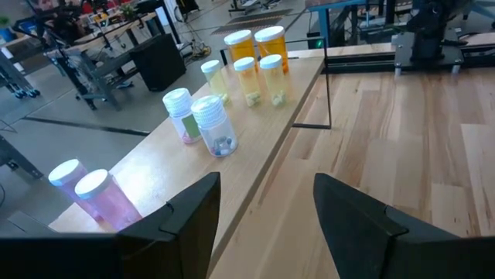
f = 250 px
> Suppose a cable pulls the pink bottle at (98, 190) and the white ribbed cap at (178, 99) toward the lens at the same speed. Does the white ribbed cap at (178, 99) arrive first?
No.
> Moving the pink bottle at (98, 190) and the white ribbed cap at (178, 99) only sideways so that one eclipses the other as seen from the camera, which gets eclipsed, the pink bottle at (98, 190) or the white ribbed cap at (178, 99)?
The white ribbed cap.
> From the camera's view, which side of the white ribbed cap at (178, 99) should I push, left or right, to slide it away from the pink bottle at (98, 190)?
Left.
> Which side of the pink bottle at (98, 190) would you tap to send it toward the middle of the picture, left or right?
Left.
